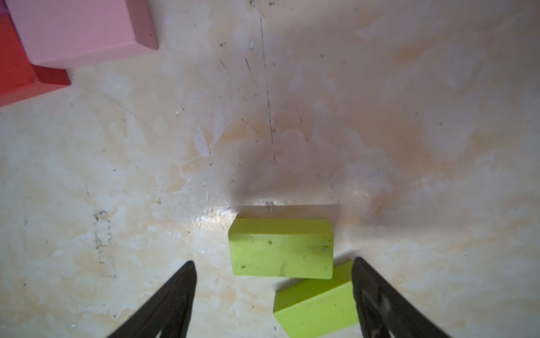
If the pink block at pixel (72, 33) and the lime green block at pixel (276, 248) were swept rightward together in the camera's view, which of the pink block at pixel (72, 33) or the lime green block at pixel (276, 248) would be at the back, liable to be bumped from behind?
[A] the pink block
[B] the lime green block
Answer: A
Exchanging the lime green block at pixel (276, 248) with the pink block at pixel (72, 33), does the lime green block at pixel (276, 248) travel toward the image's left or right side?
[A] left
[B] right
Answer: A
If this photo were turned upside down, which would then appear higher in it: the lime green block at pixel (276, 248) or the pink block at pixel (72, 33)?
[A] the pink block
[B] the lime green block
Answer: B
